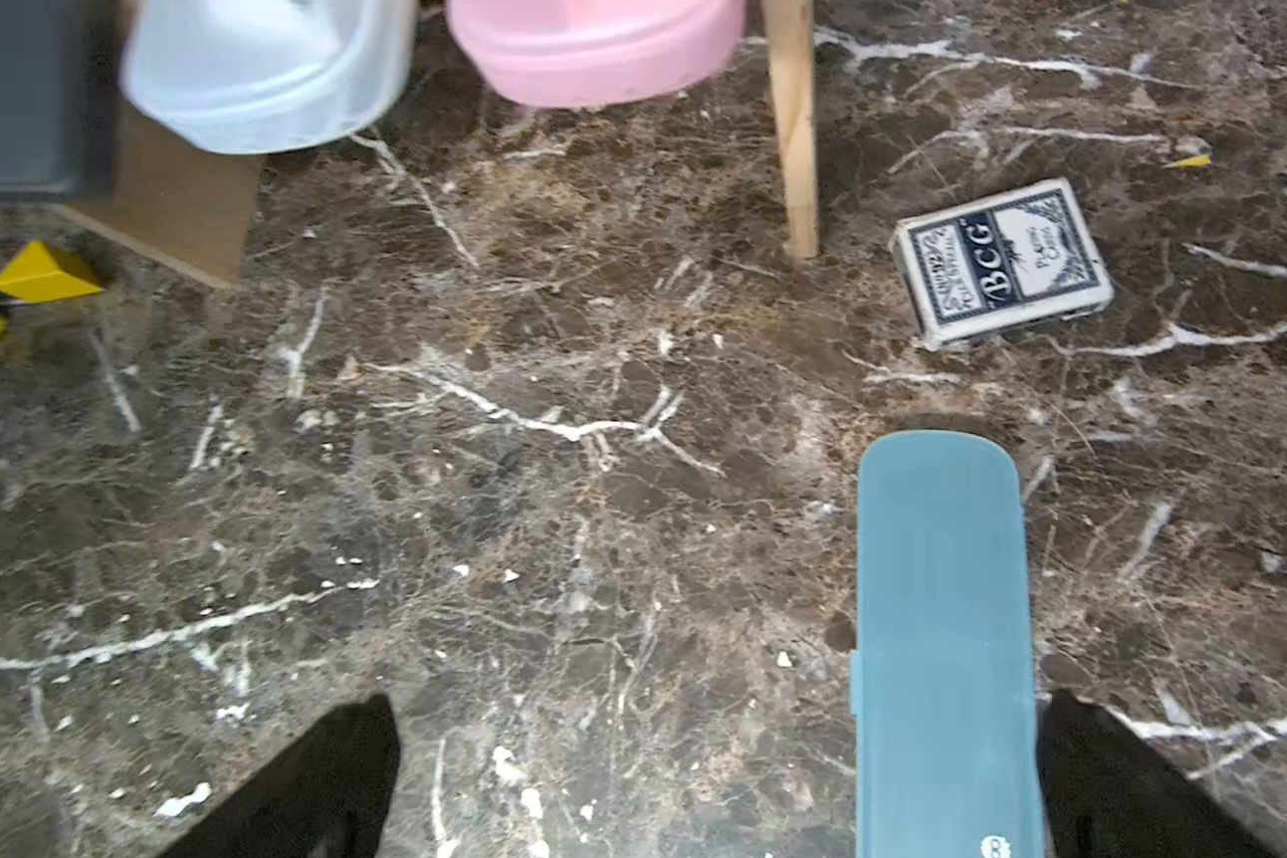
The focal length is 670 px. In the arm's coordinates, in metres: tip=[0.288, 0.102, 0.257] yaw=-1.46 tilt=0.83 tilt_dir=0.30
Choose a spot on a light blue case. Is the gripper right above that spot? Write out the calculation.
Light blue case: pixel (940, 664)
Spot straight below the gripper: (811, 645)
Gap right in the image ≈ 0.057 m
Gap up in the image ≈ -0.005 m
Image right, in the arm's axes = (cos(yaw), sin(yaw)) = (cos(-1.46), sin(-1.46)) = (0.111, -0.994)
Image up, in the arm's axes = (-sin(yaw), cos(yaw)) = (0.994, 0.111)
Move = gap right × image right + gap up × image up = 0.057 × (0.111, -0.994) + (-0.005) × (0.994, 0.111) = (0.001, -0.057) m
Target = tip + move = (0.288, 0.102) + (0.001, -0.057) = (0.289, 0.045) m
Length of the move = √(0.001² + (-0.057)²) = 0.057 m
Lined up (within 0.02 m)? 0.057 ≥ 0.02, so no
